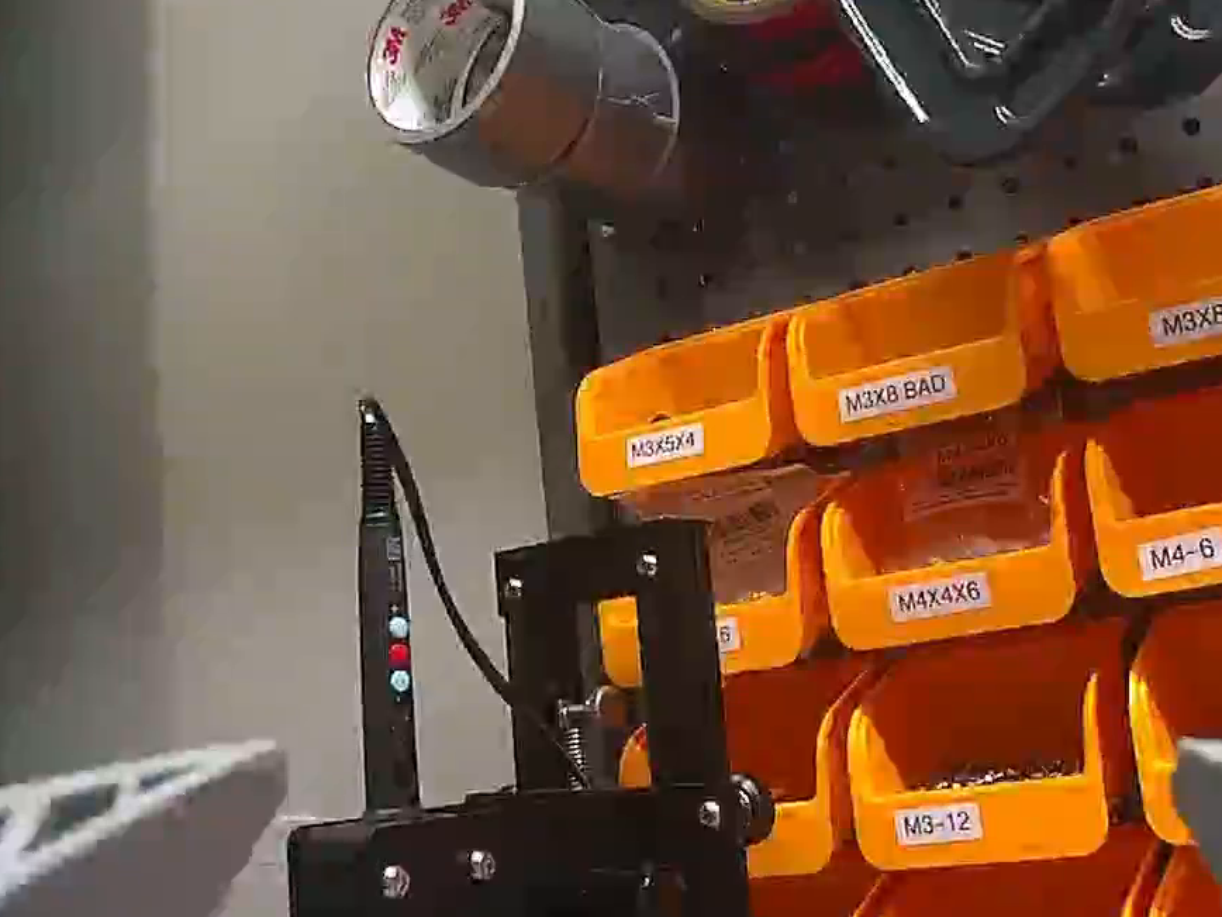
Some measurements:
How wide does the tape roll located at [494, 73] measure in centimetres?
Answer: 8.1
How long is the tape roll located at [494, 73], as best you can tell in centimetres?
Answer: 14.2
